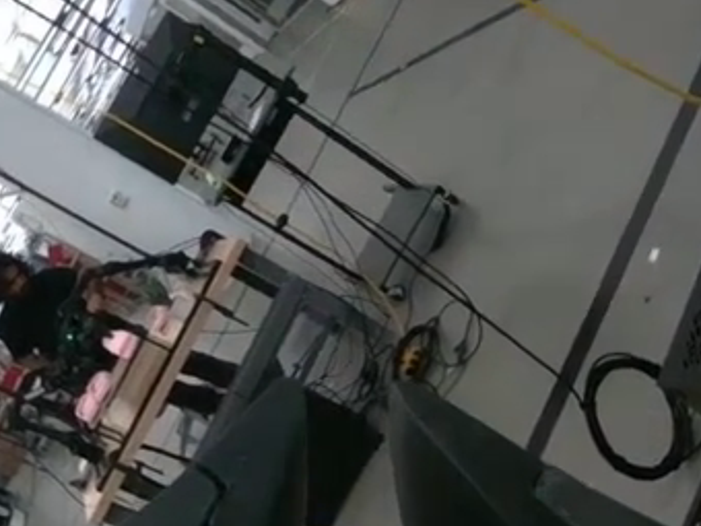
How far back from the lens is pixel (231, 275)?
[A] 15.6 feet [B] 44.5 feet [C] 9.3 feet [D] 26.4 feet
[C] 9.3 feet
How far is it from pixel (532, 102) over to pixel (322, 384)?
[A] 5.1 feet [B] 18.2 feet [C] 34.4 feet [D] 9.7 feet
[A] 5.1 feet
farther from camera: pixel (532, 102) than pixel (654, 29)?
[A] No [B] Yes
[B] Yes
How far is pixel (543, 137) to pixel (654, 29)?
[A] 3.8 feet [B] 1.8 feet
[B] 1.8 feet
Which lies at the greater depth: pixel (543, 137) or pixel (603, 504)?
[A] pixel (603, 504) [B] pixel (543, 137)
[B] pixel (543, 137)
I need to know: is pixel (130, 248) over 20 feet from the camera?
[A] No [B] Yes
[A] No
Tell me the distance from the viewpoint to pixel (322, 384).
[A] 18.8 feet [B] 4.9 feet [C] 36.9 feet [D] 9.6 feet
[D] 9.6 feet
How far does pixel (603, 504) sit from pixel (130, 248)?
[A] 7.2 feet [B] 17.1 feet [C] 4.6 feet [D] 11.0 feet
[D] 11.0 feet
